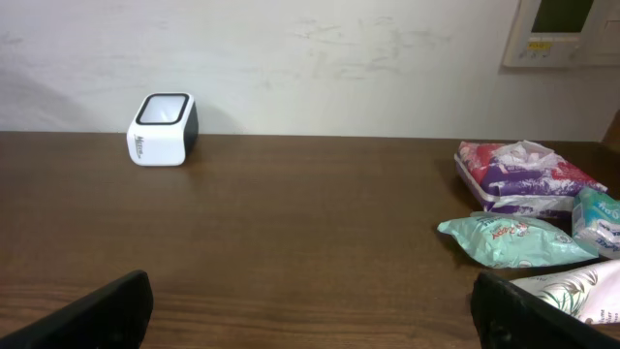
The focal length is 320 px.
**Question:** please estimate depth for the spot at [73, 34]
Measure in centimetres. No need to be exact. Tell me briefly.
**Answer:** Looks like 55 cm.

**Question:** Along the camera's optical axis, how much farther is the spot at [136, 43] than the spot at [284, 195]? Measure in centimetres. No need to be exact. Tell me briefly.
**Answer:** Close to 11 cm.

**Question:** How much deeper does the spot at [398, 101] sit in the image than the spot at [19, 260]? Measure in centimetres. No need to be exact. Tell me briefly.
**Answer:** Just about 27 cm.

